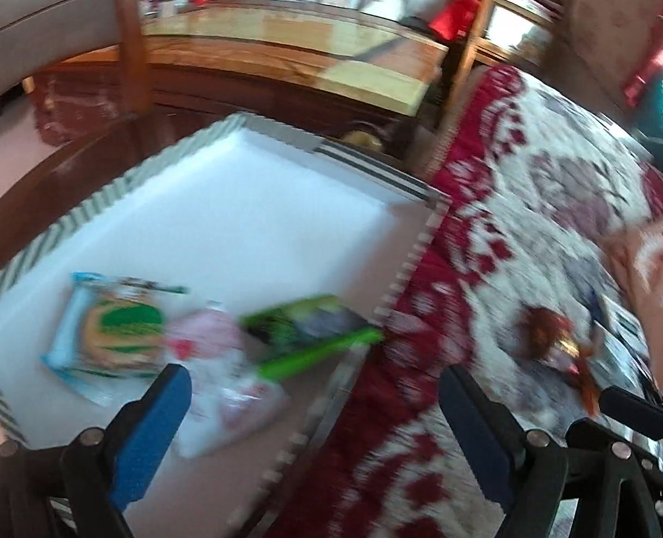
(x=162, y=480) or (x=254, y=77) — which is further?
(x=254, y=77)

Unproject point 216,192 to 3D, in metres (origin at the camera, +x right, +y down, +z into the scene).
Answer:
(-0.099, -0.067, 0.272)

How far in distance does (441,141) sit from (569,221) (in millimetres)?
231

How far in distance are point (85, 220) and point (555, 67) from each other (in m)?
1.589

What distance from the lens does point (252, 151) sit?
31.6 cm

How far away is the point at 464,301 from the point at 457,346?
0.050 meters

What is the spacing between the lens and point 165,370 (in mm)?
96

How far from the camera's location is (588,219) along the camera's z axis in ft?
1.306

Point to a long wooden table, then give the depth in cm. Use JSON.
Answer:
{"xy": [296, 36], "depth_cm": 66.3}

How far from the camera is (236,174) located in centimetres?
29.1

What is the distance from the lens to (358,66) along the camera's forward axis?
0.550 m

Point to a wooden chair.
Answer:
(128, 10)

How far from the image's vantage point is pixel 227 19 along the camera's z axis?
80.6 centimetres

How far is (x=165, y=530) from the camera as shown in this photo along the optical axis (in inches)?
4.44

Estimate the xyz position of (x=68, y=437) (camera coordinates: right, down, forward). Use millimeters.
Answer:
(-149, 96, 129)

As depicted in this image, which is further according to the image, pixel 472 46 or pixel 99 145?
pixel 472 46

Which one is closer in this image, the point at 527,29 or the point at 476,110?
the point at 476,110

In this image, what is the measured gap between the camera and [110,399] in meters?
0.148

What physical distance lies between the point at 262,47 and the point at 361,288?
0.599 metres
